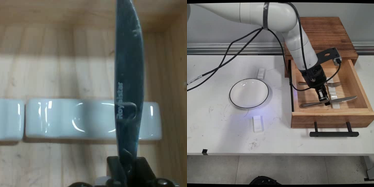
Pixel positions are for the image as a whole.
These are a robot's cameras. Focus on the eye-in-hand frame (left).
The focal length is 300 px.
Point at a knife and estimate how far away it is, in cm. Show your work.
Location: (128, 89)
Edge pixels: (114, 86), (143, 86)
Apparent span = 143 - 114 = 29 px
Real span ~ 1.7 cm
Distance = focal length * real span / apparent span = 300 * 1.7 / 29 = 17.6 cm
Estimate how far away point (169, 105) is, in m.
0.274
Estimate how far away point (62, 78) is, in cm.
26.5
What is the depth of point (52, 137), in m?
0.242
